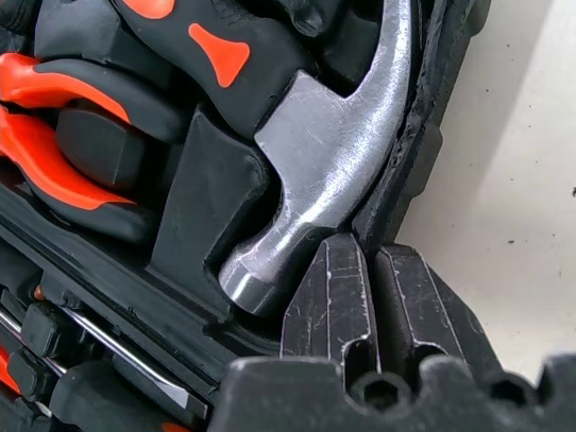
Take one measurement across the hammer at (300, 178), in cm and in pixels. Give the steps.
Physical size ≈ 8.1 cm
Edge pixels: (223, 290), (412, 16)
Size in pixels = √((412 − 223)² + (290 − 16)²) = 333 px
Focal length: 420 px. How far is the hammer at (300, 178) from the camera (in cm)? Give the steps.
Distance from the camera = focal length × physical size / size in pixels = 420 × 8.1 / 333 = 10.2 cm
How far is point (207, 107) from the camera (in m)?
0.116
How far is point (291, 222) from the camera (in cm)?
10.6
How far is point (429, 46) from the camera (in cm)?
8.9
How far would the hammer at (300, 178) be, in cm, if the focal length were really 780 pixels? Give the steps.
Distance from the camera = focal length × physical size / size in pixels = 780 × 8.1 / 333 = 19.0 cm
